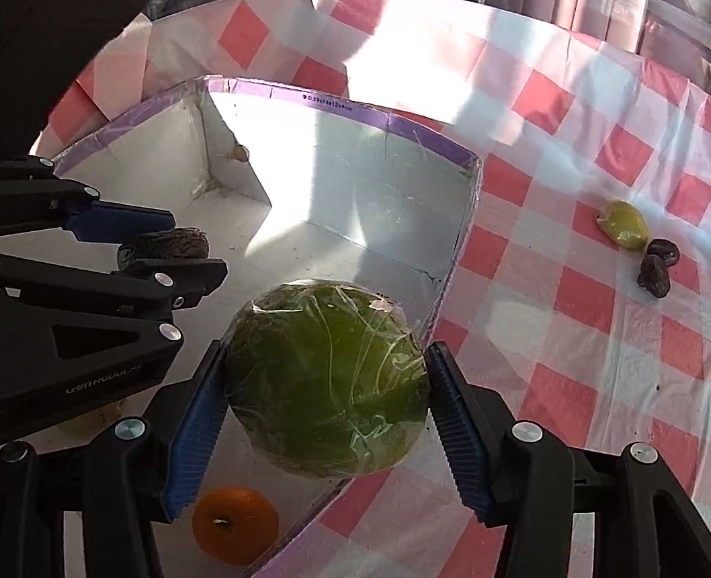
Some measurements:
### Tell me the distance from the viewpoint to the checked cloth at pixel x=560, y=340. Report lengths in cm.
It's roughly 29.2 centimetres from the lens.

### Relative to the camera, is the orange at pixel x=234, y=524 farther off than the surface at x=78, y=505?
Yes.

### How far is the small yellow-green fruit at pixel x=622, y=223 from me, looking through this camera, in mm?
Its depth is about 353 millimetres.

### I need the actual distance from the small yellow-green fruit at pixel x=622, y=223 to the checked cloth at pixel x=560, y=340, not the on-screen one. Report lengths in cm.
Around 16.4 centimetres, point to point.

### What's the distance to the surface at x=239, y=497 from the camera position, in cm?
That's 18.7 centimetres.

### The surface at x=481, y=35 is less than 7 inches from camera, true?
No.

